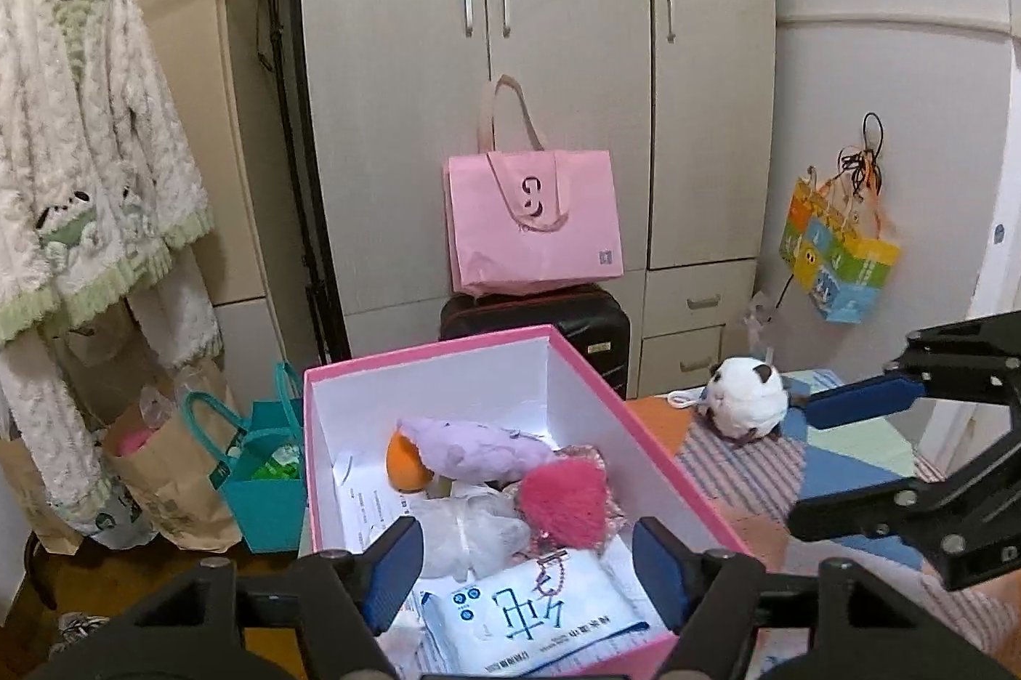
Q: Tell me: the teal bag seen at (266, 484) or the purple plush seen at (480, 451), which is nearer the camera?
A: the purple plush
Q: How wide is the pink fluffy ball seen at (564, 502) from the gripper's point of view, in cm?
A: around 6 cm
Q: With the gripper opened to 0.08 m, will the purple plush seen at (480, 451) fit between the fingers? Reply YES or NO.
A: YES
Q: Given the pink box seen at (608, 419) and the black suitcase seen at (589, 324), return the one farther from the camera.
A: the black suitcase
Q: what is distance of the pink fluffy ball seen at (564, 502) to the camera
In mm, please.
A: around 345 mm
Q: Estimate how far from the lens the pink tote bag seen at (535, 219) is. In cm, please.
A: around 97 cm
